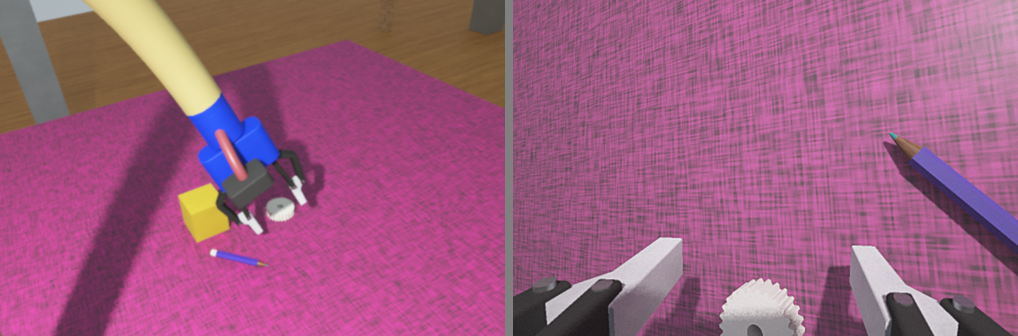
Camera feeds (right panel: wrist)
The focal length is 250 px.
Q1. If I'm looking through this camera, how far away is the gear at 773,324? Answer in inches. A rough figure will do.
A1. 5

